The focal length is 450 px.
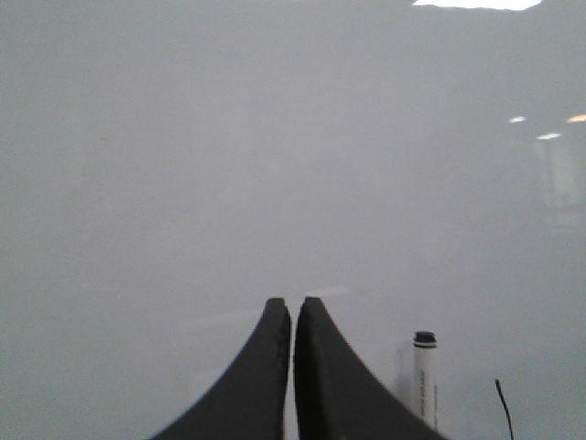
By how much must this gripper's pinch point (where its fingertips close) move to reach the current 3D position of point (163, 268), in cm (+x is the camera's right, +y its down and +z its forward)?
(-8.3, 0.9, 17.3)

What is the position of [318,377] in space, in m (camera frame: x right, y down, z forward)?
(0.004, 0.030, 0.078)

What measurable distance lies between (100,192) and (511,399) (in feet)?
1.111

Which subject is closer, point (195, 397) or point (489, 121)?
point (195, 397)

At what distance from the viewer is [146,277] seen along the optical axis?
286mm

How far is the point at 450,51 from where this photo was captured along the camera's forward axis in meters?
0.365

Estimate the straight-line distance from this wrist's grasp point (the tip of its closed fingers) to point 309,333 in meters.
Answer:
0.024

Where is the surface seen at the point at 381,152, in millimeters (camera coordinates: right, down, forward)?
(66, -37, 339)

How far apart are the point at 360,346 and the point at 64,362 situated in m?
0.191

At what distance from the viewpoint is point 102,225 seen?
28.1 centimetres

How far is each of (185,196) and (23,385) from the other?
143 millimetres

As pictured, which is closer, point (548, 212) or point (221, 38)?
point (221, 38)

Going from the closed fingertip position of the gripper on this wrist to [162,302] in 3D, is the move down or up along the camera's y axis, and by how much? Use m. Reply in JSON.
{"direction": "down", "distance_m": 0.031}

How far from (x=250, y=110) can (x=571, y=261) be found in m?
0.297

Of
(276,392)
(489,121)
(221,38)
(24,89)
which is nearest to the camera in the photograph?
(276,392)

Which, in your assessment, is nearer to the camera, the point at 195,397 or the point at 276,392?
the point at 276,392

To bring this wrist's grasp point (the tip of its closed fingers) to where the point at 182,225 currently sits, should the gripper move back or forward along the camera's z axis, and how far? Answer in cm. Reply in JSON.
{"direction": "forward", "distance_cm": 17.8}

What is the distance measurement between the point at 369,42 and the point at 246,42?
9.5 centimetres

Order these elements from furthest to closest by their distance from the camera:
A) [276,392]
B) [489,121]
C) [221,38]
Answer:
[489,121] > [221,38] > [276,392]

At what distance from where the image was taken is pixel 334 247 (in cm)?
32.3

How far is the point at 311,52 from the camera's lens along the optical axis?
0.330 m

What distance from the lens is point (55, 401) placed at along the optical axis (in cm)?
26.8

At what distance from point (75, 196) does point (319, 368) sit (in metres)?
0.243

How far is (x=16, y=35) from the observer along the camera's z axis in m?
0.274

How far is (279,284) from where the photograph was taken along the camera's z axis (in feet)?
1.017

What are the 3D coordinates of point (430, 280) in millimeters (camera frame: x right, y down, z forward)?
(104, 59, 343)

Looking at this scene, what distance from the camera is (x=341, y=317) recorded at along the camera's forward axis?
0.321m
